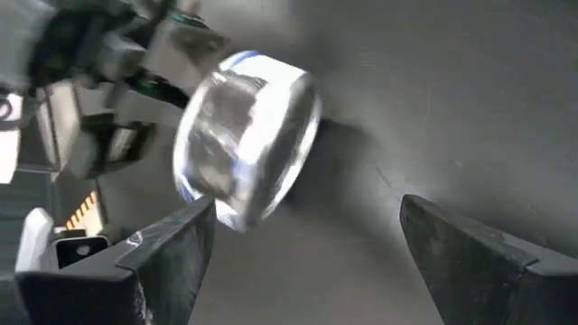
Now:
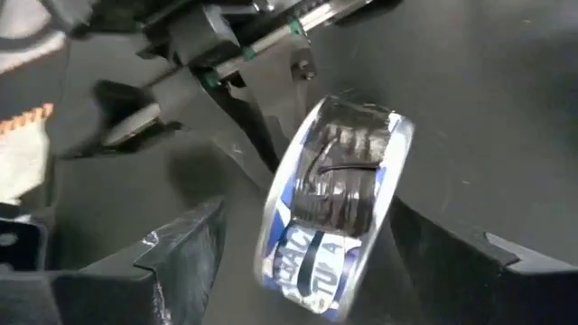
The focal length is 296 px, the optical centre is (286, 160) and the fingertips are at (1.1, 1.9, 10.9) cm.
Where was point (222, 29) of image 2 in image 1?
[122, 45]
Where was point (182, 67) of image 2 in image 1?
[117, 83]
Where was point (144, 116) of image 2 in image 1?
[120, 128]
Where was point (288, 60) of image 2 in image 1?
[175, 43]
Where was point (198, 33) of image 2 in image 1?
[109, 55]
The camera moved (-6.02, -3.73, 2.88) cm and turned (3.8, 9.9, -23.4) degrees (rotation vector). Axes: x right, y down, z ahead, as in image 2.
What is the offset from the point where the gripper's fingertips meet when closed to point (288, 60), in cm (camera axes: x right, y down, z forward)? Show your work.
In image 1: (175, 43)
Lens distortion: small
Corrected for the turn = (175, 43) rotated by (-3.8, -9.9, 23.4) degrees = (174, 12)
Shift in x = 174 − 288 = -114 px
Pixels from centre = 174 − 286 = -112 px
Depth = (focal length × move right − pixels from centre × move ahead) / shift = (296 × (-6.02) − (-112) × 2.88) / (-114) = (-1781.92 − (-322.56)) / (-114) = -1459.36 / (-114) = 12.8 cm
Right of the camera = (x − centre x) × depth / focal length = (288 − 286) × 12.8 / 296 = 0.1 cm
Down from the camera = (y − centre y) × depth / focal length = (60 − 160) × 12.8 / 296 = -4.3 cm
From the fingertips = (right, down, depth) − fingertips = (0.1, -4.3, 12.8) − (1.1, 1.9, 10.9) = (-1.0, -6.2, 1.9) cm
Is that point where the fingertips would close? no
